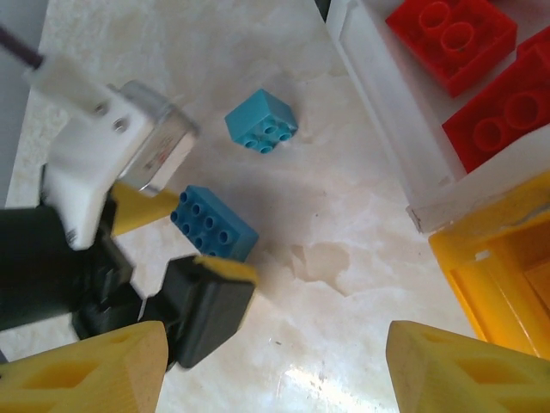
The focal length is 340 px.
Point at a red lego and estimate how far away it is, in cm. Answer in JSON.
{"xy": [459, 38], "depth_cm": 14.7}
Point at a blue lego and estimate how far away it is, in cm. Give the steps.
Position in the image: (262, 122)
Endpoints: (237, 143), (286, 104)
Span in pixels = sqrt((286 - 237)^2 + (143 - 104)^2) = 63 px
Real span: about 4.0 cm
Distance = focal length * real span / span in pixels = 340 * 4.0 / 63 = 21.6 cm
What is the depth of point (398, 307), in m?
0.175
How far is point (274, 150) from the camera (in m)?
0.229
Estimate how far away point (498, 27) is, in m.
0.137
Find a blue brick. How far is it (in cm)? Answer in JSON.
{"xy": [216, 231], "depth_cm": 22.5}
